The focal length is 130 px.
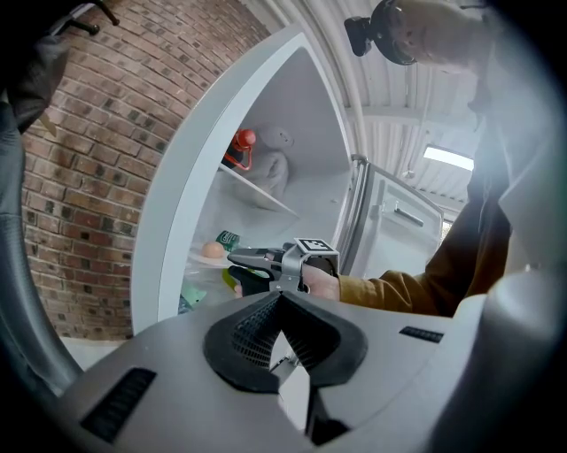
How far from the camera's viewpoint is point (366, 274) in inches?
15.03

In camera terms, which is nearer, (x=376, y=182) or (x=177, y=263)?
(x=177, y=263)

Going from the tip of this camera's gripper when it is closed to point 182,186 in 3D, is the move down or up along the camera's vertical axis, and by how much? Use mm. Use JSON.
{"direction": "up", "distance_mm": 80}

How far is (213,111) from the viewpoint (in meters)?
0.076

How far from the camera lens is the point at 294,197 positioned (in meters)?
0.546

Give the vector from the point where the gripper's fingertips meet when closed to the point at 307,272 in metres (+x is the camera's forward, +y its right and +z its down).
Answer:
(0.081, 0.030, 0.015)

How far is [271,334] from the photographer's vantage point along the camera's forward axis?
8.7 centimetres

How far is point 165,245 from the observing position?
0.240 feet

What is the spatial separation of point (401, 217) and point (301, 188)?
383 mm

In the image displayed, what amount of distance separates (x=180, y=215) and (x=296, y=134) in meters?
0.407

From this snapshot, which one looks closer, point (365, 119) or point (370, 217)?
point (370, 217)

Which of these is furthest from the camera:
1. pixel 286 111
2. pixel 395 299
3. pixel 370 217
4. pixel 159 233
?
pixel 370 217

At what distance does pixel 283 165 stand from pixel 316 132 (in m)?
0.178

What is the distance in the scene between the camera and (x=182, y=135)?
7.2cm

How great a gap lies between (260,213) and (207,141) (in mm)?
549

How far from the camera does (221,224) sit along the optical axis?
0.551m

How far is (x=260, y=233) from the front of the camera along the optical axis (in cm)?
60.7

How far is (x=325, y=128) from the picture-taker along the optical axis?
30.4 cm

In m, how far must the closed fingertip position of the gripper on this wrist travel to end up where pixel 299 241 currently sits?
0.136

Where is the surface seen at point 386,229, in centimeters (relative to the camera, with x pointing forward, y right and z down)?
(38.4, 35.2, 1.1)

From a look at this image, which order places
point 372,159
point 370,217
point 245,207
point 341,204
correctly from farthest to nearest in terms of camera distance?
1. point 372,159
2. point 245,207
3. point 341,204
4. point 370,217

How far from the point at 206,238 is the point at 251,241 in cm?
20.1

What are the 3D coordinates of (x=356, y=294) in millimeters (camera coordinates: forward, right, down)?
(174, 112, 103)

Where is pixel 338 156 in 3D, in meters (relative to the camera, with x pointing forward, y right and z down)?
(0.395, 0.189, -0.234)

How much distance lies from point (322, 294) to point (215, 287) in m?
0.536

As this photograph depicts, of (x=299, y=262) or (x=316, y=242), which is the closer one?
(x=299, y=262)

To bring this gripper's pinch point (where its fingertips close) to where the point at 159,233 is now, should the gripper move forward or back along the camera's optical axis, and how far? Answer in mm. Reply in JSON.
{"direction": "back", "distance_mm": 39}
